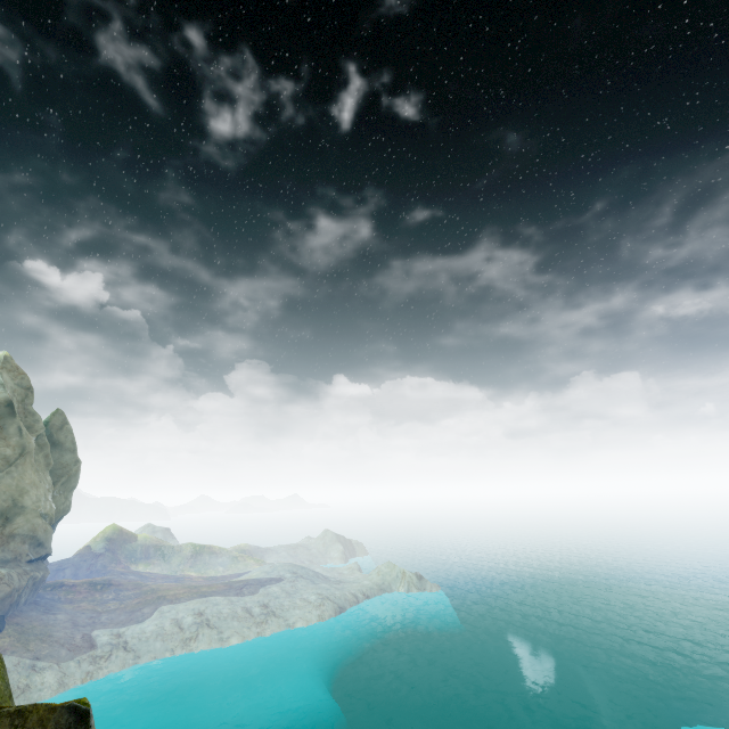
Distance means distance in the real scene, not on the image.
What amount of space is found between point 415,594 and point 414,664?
8.63m

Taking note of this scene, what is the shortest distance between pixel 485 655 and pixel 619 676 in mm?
17897

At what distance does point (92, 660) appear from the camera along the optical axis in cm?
3316

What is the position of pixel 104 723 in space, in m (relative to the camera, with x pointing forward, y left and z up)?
(27.50, 19.64, -27.11)

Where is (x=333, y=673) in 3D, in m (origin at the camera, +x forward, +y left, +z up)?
(39.75, 3.42, -33.73)

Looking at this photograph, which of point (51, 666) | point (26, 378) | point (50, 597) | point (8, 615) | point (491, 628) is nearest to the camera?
point (51, 666)

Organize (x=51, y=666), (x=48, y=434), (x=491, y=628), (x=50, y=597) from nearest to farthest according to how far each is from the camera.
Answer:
1. (x=51, y=666)
2. (x=50, y=597)
3. (x=48, y=434)
4. (x=491, y=628)

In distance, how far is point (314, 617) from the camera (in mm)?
44594

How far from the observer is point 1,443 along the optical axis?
41969 millimetres

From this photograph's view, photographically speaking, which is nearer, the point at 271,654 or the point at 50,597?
the point at 271,654

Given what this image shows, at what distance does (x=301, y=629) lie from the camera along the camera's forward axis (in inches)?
1676

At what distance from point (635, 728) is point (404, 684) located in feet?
82.2

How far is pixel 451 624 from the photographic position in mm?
52688

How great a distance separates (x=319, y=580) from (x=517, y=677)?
29.3 m

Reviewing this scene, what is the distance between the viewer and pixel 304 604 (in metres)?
47.0

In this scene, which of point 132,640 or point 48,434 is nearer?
point 132,640

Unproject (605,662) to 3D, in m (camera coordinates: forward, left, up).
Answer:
(53.53, -35.38, -43.75)

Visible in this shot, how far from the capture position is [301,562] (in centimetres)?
7925

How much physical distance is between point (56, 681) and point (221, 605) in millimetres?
15829

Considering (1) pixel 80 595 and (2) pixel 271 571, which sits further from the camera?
(2) pixel 271 571

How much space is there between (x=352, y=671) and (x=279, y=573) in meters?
17.3

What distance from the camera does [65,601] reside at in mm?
41781

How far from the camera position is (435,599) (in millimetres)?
55406
